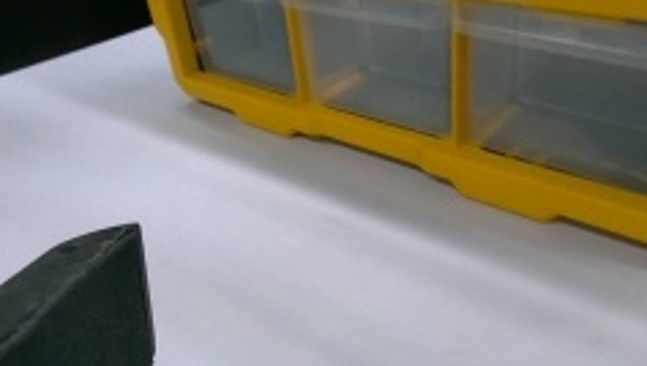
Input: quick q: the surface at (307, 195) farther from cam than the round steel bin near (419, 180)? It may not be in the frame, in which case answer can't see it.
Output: can't see it
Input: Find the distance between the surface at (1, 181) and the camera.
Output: Around 41.5 centimetres
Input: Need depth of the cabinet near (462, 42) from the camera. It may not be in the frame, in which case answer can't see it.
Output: Around 29.4 centimetres
